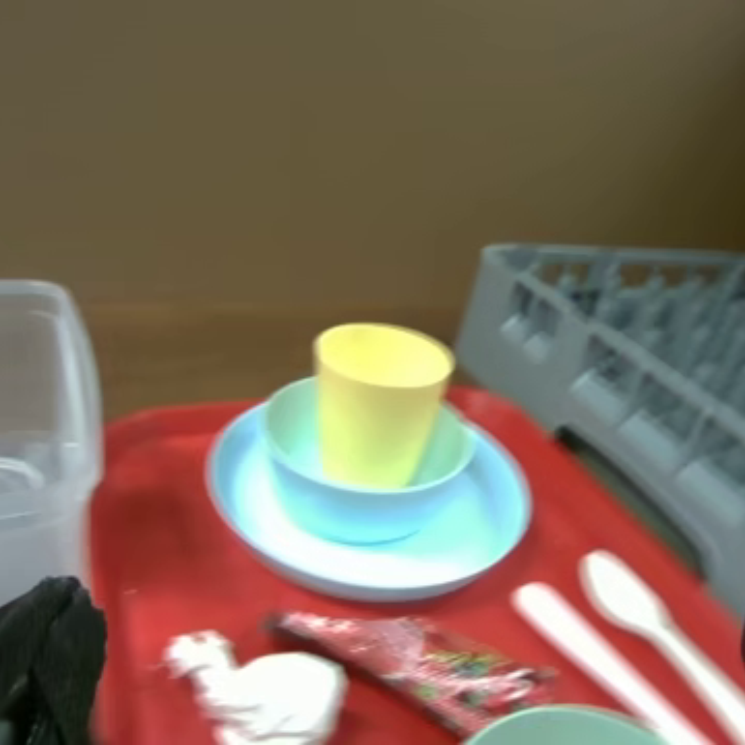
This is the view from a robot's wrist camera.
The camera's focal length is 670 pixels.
Query: Starting at the red snack wrapper in the picture, which direction, left or right, leads horizontally to the white tissue?
1) right 2) left
Result: 2)
Query: Suppose the cup and the white tissue were aligned directly in front of the lens, one behind the other. Which would be hidden, the white tissue or the cup?
1) the cup 2) the white tissue
Result: 1)
Query: Which side of the white tissue, right or left in the camera view, faces away from the red snack wrapper?
1) right 2) left
Result: 2)
